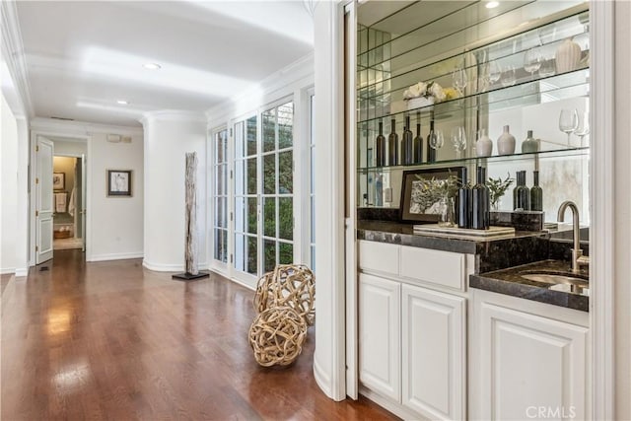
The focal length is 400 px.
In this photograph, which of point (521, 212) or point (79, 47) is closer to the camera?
point (521, 212)

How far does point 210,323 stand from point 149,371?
0.99m

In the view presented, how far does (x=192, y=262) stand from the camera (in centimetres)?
571

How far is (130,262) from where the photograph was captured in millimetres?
7035

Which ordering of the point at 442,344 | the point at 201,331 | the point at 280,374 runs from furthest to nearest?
1. the point at 201,331
2. the point at 280,374
3. the point at 442,344

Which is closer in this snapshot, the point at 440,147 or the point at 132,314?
the point at 440,147

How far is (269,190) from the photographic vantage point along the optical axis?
470 cm

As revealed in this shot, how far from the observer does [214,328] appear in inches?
136

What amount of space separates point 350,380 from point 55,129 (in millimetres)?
6927

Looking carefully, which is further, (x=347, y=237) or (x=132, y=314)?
(x=132, y=314)

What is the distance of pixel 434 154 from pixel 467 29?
32.2 inches

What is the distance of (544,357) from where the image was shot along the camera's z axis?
55.7 inches

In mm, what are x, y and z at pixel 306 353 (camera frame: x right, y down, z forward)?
(-69, 1057, 2941)

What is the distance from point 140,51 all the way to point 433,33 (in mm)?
2498

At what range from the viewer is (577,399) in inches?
52.4

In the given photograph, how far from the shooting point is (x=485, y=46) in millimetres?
2414

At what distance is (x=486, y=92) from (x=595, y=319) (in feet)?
4.53

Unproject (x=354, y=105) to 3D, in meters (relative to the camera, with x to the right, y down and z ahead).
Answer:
(0.21, -0.57, 2.19)

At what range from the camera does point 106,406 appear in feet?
7.15

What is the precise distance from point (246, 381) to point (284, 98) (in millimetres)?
2947

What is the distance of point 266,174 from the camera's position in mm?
4750

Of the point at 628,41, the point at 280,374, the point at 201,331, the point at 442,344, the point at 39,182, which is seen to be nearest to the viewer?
the point at 628,41

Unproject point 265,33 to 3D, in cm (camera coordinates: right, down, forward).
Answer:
(-40, -141, 316)
